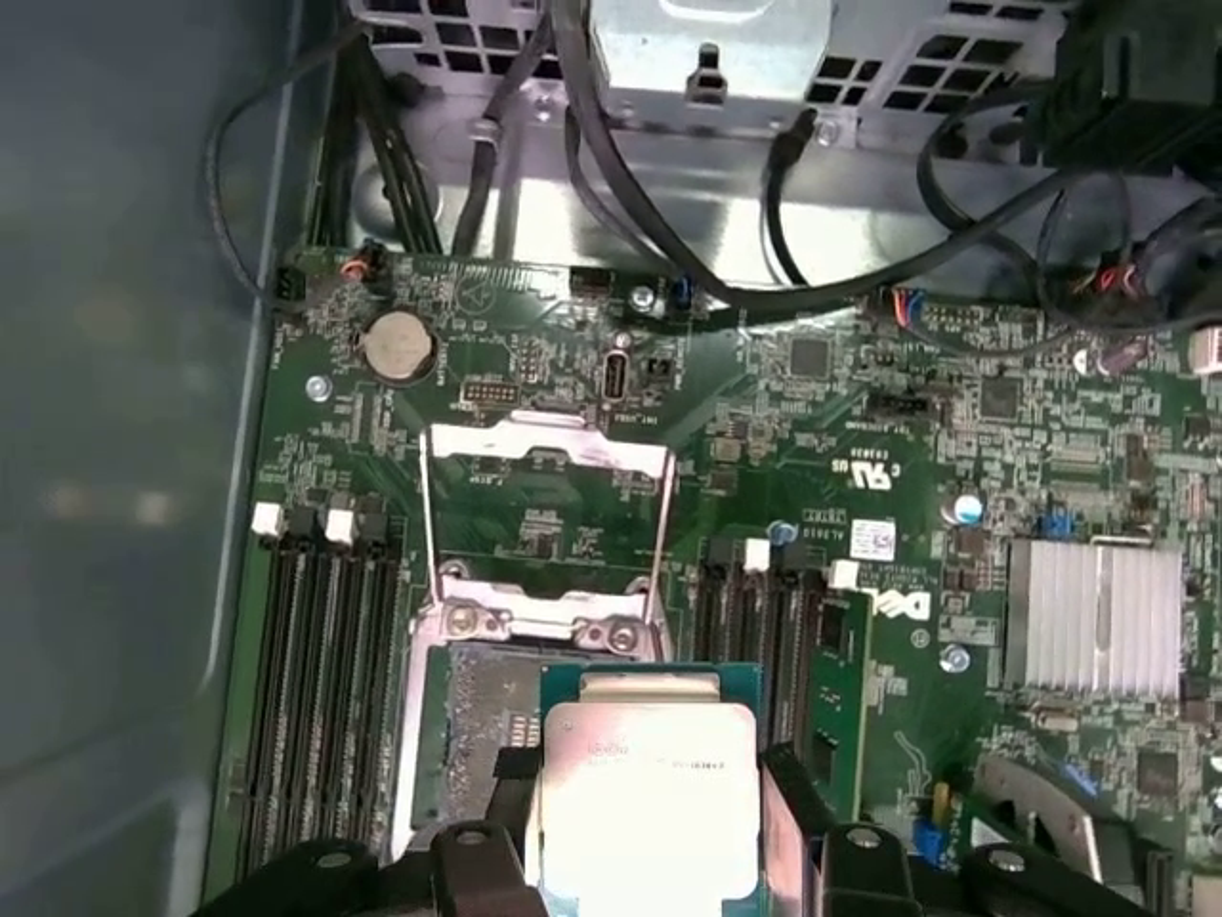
the finned silver heatsink aperture needed (meters): 0.05
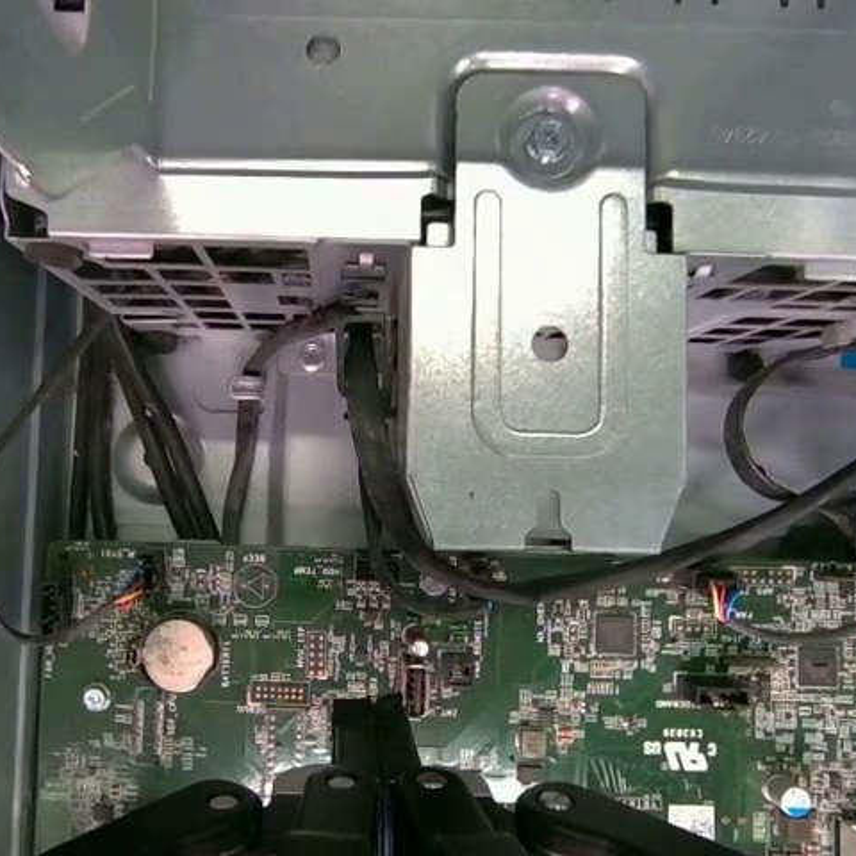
the round silver coin battery aperture needed (meters): 0.02
